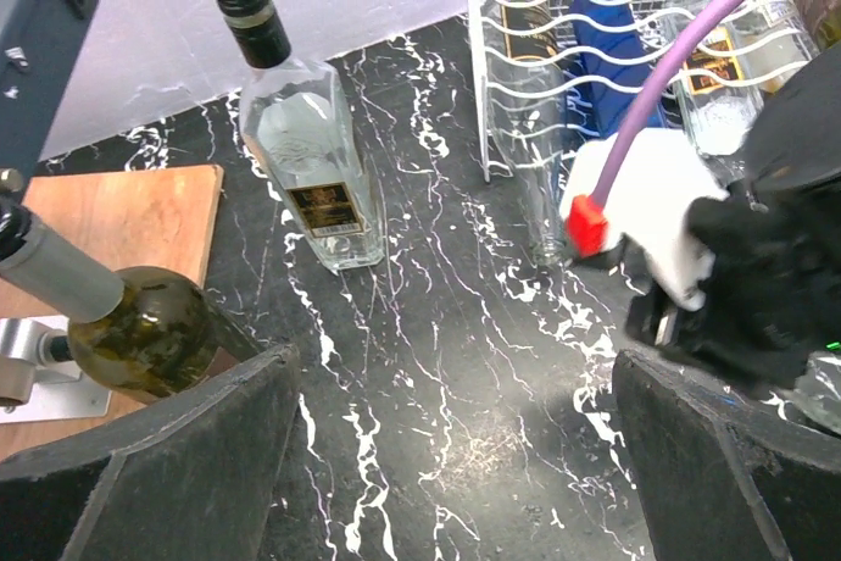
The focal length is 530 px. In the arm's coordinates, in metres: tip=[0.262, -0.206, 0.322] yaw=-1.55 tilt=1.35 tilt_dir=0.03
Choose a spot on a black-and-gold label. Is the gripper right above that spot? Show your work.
Black-and-gold label: at (329, 218)
Spot straight below the gripper: (471, 493)
Offset right in the image ≈ -0.113 m
Offset up in the image ≈ 0.201 m
Image right, in the arm's axes = (cos(yaw), sin(yaw)) = (cos(-1.55), sin(-1.55)) = (0.021, -1.000)
Image up, in the arm's axes = (-sin(yaw), cos(yaw)) = (1.000, 0.021)
Move = offset right × image right + offset up × image up = -0.113 × (0.021, -1.000) + 0.201 × (1.000, 0.021) = (0.199, 0.117) m
Goal = tip + move = (0.262, -0.206) + (0.199, 0.117) = (0.461, -0.089) m
Distance to move = √(0.199² + 0.117²) = 0.231 m
Lined up (within 0.02 m)? 0.231 ≥ 0.02, so no
